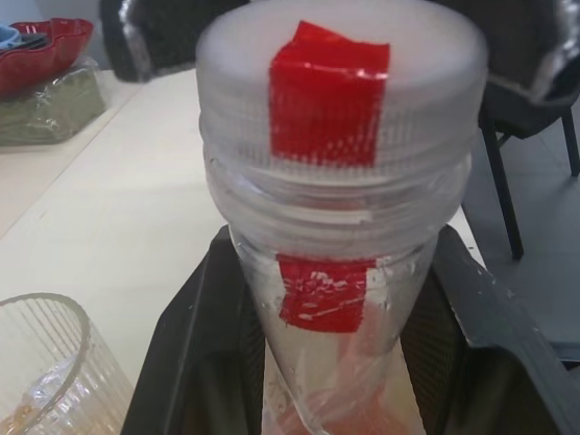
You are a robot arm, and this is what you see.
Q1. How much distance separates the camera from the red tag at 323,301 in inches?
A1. Looks like 2.2 inches.

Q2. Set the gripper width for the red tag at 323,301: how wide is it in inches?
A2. About 0.4 inches, judging by the image.

